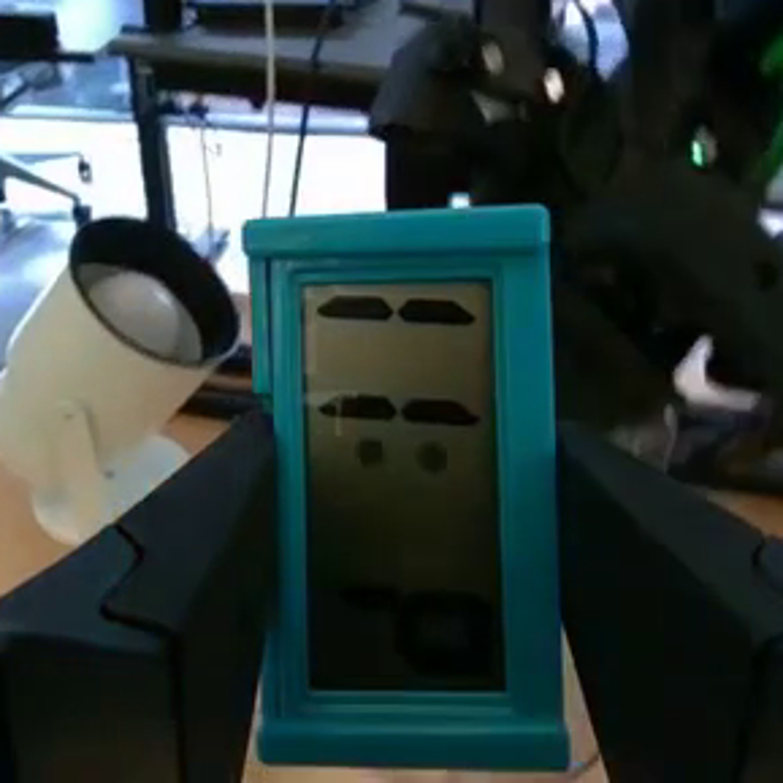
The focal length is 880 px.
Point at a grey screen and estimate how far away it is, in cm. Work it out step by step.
Pixel: (405, 459)
Edges: (399, 285), (405, 689)
Span in the image = √((405 − 399)² + (689 − 285)²) = 404 px
Real span ≈ 4.6 cm
Depth = focal length × real span ÷ span in the image = 880 × 4.6 ÷ 404 = 10.0 cm
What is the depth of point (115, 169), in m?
3.104
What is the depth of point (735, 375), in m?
0.211
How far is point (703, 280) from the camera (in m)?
0.198
